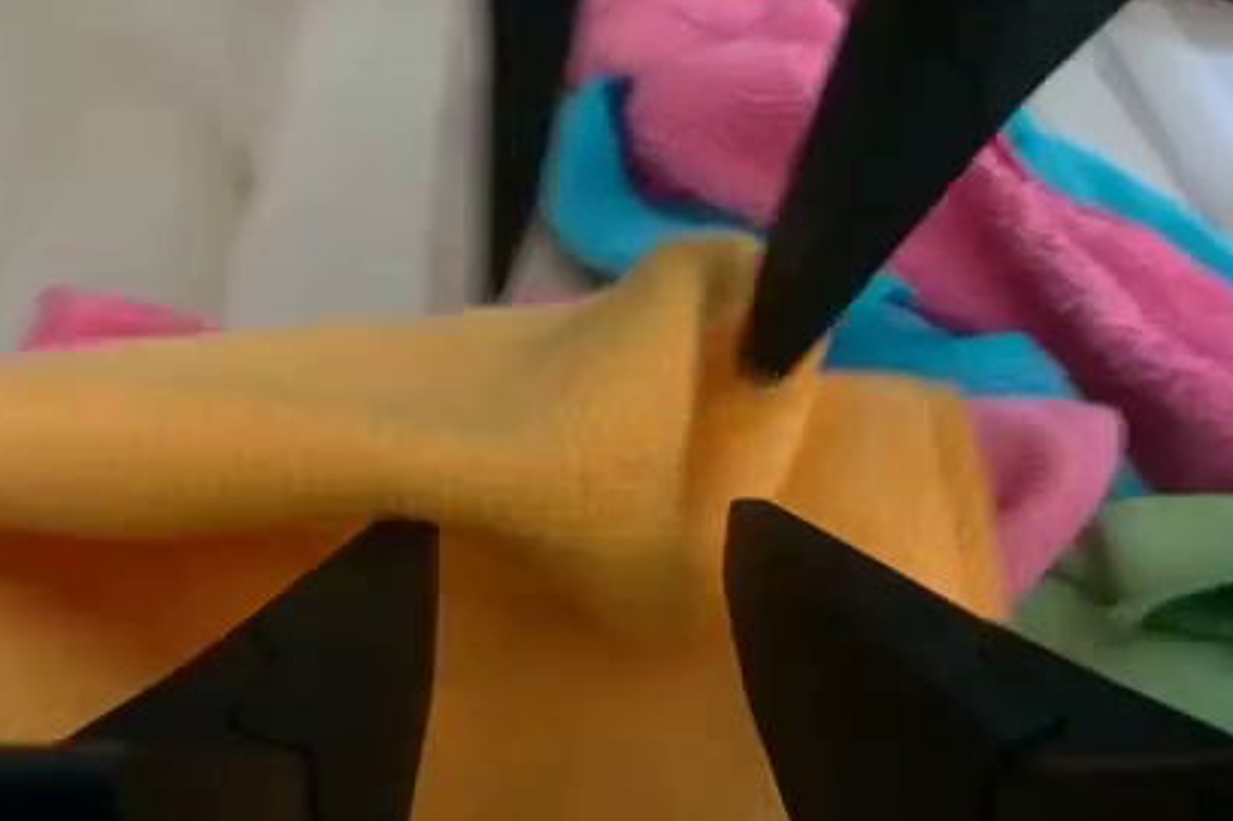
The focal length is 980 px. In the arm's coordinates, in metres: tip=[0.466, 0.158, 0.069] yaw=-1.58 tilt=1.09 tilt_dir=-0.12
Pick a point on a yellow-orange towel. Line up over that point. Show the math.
Yellow-orange towel: at (671, 319)
Spot straight below the gripper: (598, 536)
Offset right in the image ~ 0.008 m
Offset up in the image ~ 0.024 m
Image right, in the arm's axes = (cos(yaw), sin(yaw)) = (cos(-1.58), sin(-1.58)) = (-0.009, -1.000)
Image up, in the arm's axes = (-sin(yaw), cos(yaw)) = (1.000, -0.009)
Move = offset right * image right + offset up * image up = 0.008 * (-0.009, -1.000) + 0.024 * (1.000, -0.009) = (0.024, -0.008) m
New position = tip + move = (0.466, 0.158) + (0.024, -0.008) = (0.490, 0.150) m
Distance to move = sqrt(0.024**2 + (-0.008)**2) = 0.025 m
Lined up before the move (within 0.02 m)? 0.025 >= 0.02, so no
